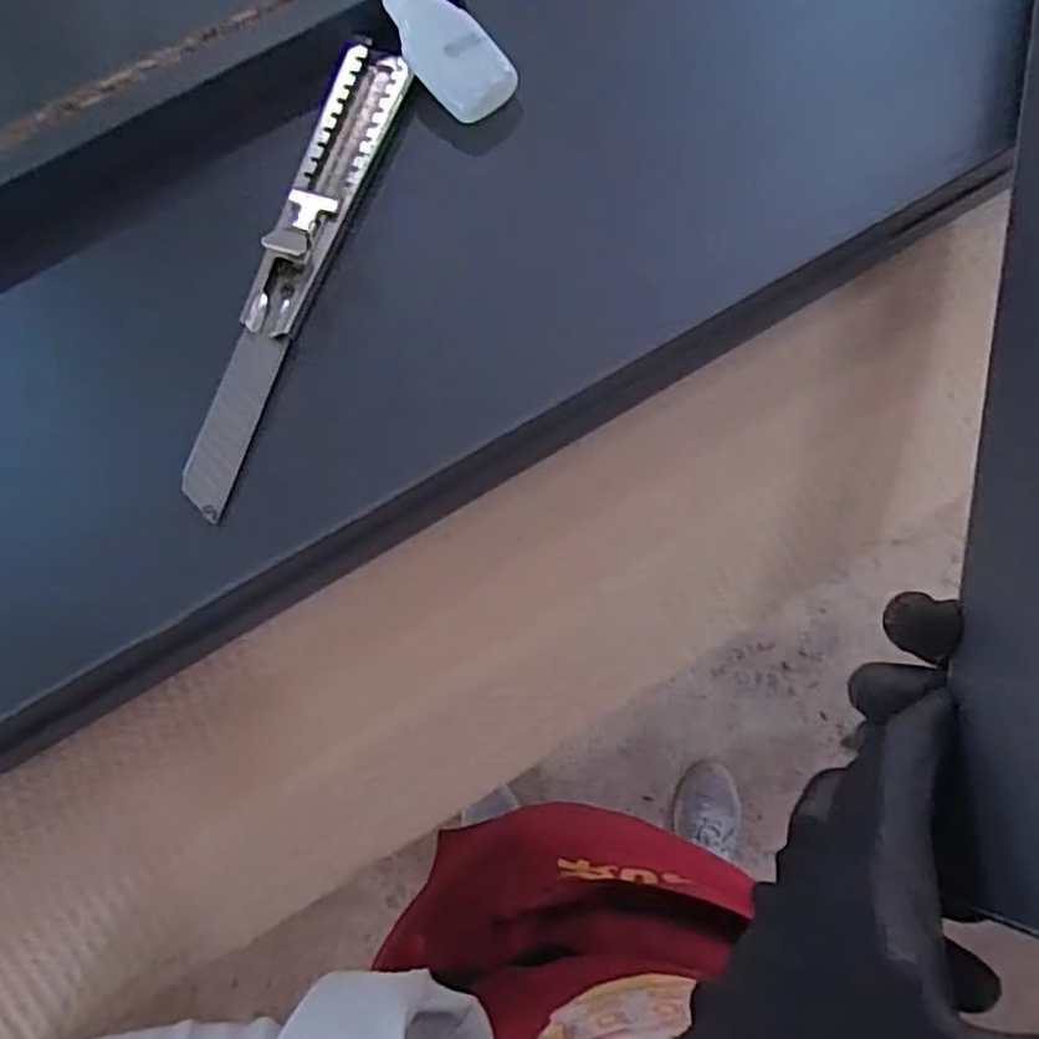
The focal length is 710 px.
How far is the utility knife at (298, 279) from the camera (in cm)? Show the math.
Opposite edges: (384, 52), (187, 500)
Actual span parallel to the image plane ≈ 18.8 cm
Span in pixels = √((384 - 187)² + (500 - 52)²) = 489 px
Depth = focal length · actual span / span in pixels = 710 · 18.8 / 489 = 27.3 cm
